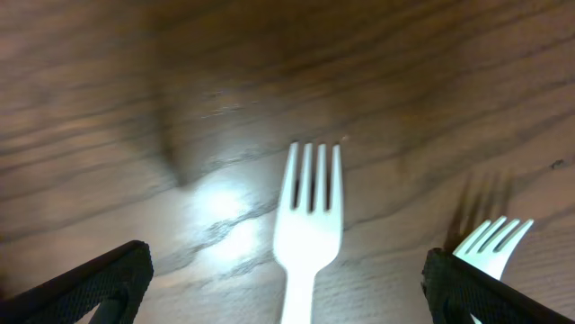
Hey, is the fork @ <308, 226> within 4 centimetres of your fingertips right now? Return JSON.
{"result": true}
